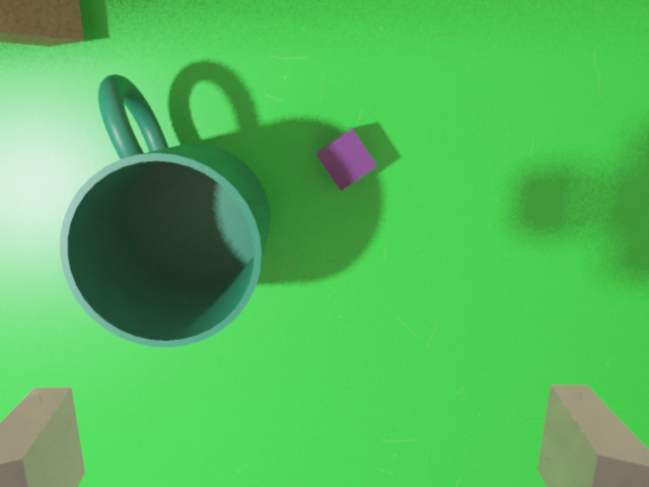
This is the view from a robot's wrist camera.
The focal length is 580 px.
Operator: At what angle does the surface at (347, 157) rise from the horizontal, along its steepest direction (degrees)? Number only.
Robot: 0
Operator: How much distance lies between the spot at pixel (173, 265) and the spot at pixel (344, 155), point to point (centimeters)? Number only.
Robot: 11.3
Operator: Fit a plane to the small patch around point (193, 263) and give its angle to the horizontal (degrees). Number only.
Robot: 0
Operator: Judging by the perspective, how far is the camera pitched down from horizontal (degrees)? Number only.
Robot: 78
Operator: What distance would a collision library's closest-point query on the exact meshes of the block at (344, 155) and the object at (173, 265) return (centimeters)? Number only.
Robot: 3.4
